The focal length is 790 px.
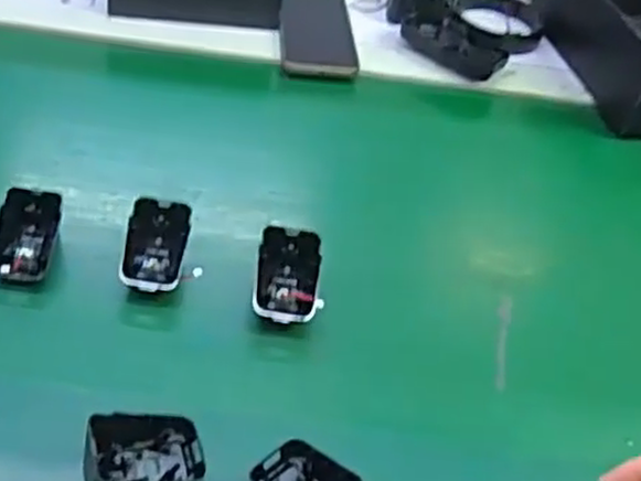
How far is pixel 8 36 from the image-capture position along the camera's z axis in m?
0.924

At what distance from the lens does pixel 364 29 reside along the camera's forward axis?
0.867 meters

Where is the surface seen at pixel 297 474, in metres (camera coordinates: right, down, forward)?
(-0.017, 0.137, 0.477)

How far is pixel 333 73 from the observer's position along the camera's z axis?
2.528 feet

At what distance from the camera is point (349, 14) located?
87.1 centimetres

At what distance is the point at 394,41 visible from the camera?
846 mm

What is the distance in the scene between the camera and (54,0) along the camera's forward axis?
0.794 metres

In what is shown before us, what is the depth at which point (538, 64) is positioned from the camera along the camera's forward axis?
84.6cm

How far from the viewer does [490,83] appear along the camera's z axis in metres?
0.823

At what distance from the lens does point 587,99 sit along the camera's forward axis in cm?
81.9
